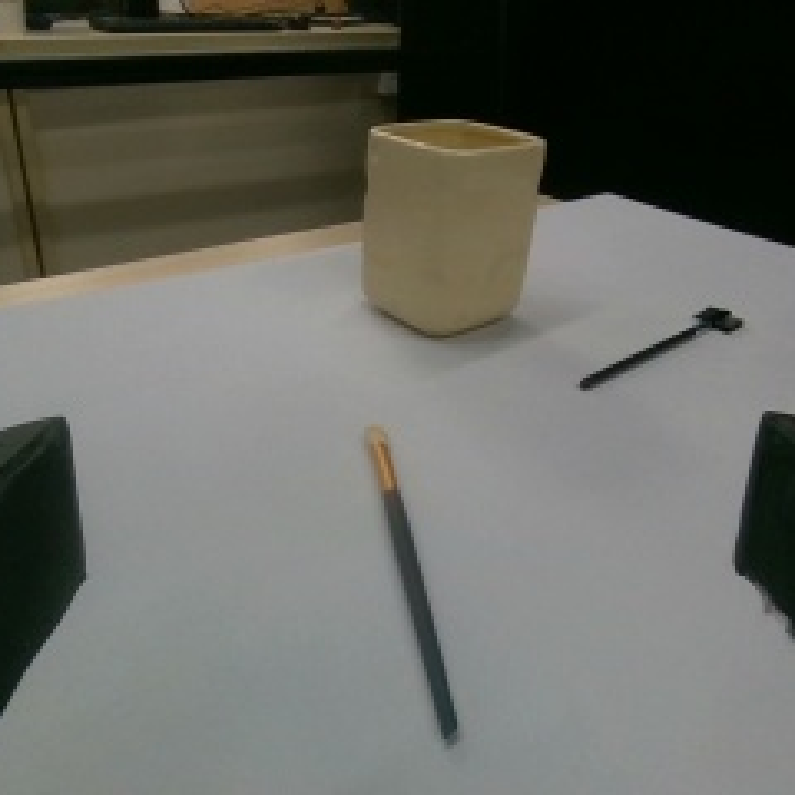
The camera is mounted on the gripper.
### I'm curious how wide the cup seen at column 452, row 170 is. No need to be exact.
10 centimeters

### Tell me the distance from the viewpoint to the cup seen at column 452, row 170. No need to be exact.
38 centimeters

